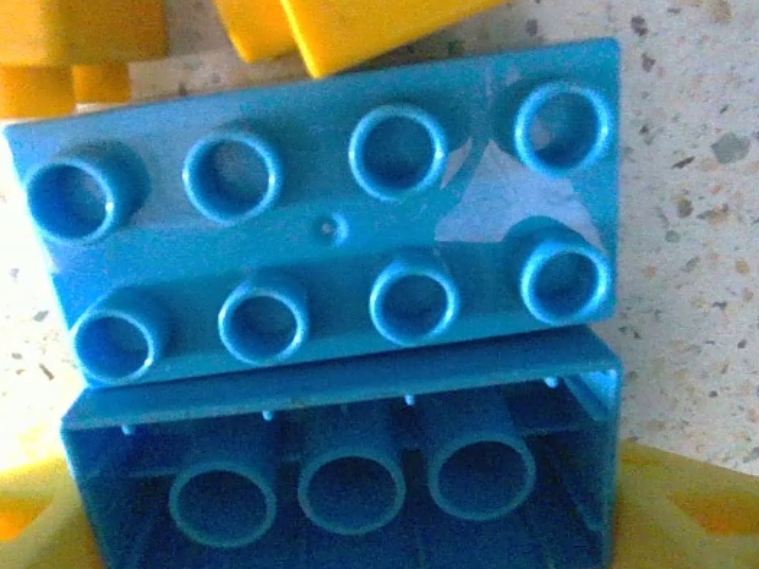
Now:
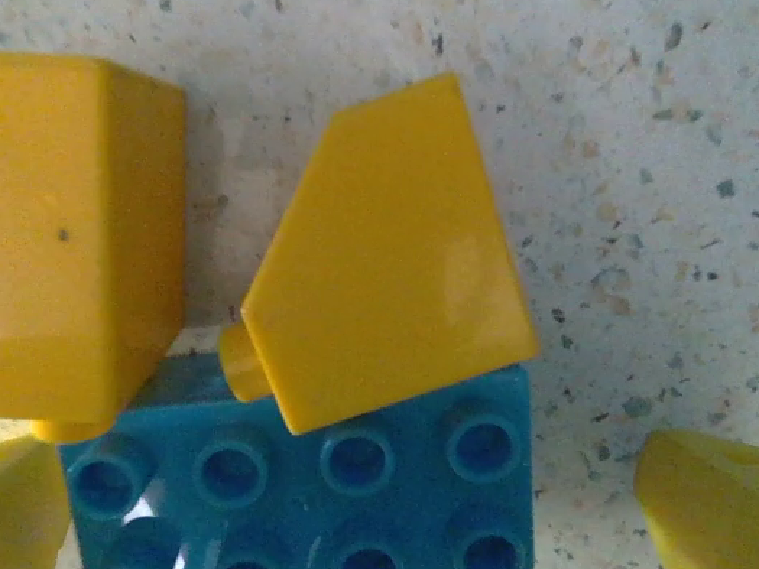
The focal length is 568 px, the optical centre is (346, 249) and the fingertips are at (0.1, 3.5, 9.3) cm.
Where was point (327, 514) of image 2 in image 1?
[362, 235]
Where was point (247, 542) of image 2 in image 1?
[261, 274]
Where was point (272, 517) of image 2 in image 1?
[291, 244]
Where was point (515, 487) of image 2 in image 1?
[600, 183]
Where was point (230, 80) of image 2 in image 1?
out of view
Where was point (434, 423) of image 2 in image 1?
[498, 100]
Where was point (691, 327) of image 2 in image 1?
out of view
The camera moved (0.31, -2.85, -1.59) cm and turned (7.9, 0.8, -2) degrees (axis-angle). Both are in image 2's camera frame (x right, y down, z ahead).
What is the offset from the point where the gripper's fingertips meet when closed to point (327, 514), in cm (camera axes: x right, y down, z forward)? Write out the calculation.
Same point in image 1: (362, 235)
Lens distortion: small
Corrected for the turn = (362, 235) rotated by (-7.9, -0.8, 2) degrees = (353, 314)
Parallax in y = 314 - 514 = -200 px
Pixels from centre = 314 - 249 = 65 px
Depth = (focal length * move down - pixels from centre * move ahead) / parallax = (568 * (-2.85) - 65 * (-1.59)) / (-200) = (-1618.8 - (-103.35)) / (-200) = -1515.45 / (-200) = 7.6 cm
Right of the camera = (x - centre x) * depth / focal length = (327 - 346) * 7.6 / 568 = -0.3 cm
Down from the camera = (y - centre y) * depth / focal length = (514 - 249) * 7.6 / 568 = 3.5 cm
From the fingertips = (right, down, depth) - fingertips = (-0.3, 3.5, 7.6) - (0.1, 3.5, 9.3) = (-0.4, 0.0, -1.7) cm
If I closed now, would that point be between the fingertips? yes
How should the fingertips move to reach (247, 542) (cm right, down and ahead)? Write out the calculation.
Same point in image 1: (261, 274)
Lens distortion: small
Corrected for the turn = (261, 274) rotated by (-7.9, -0.8, 2) degrees = (249, 350)
Parallax in y = 350 - 542 = -192 px
Pixels from centre = 350 - 249 = 101 px
Depth = (focal length * move down - pixels from centre * move ahead) / parallax = (568 * (-2.85) - 101 * (-1.59)) / (-192) = (-1618.8 - (-160.59)) / (-192) = -1458.21 / (-192) = 7.6 cm
Right of the camera = (x - centre x) * depth / focal length = (247 - 346) * 7.6 / 568 = -1.3 cm
Down from the camera = (y - centre y) * depth / focal length = (542 - 249) * 7.6 / 568 = 3.9 cm
From the fingertips = (right, down, depth) - fingertips = (-1.3, 3.9, 7.6) - (0.1, 3.5, 9.3) = (-1.4, 0.4, -1.7) cm
If I closed now, would that point be between the fingertips? yes
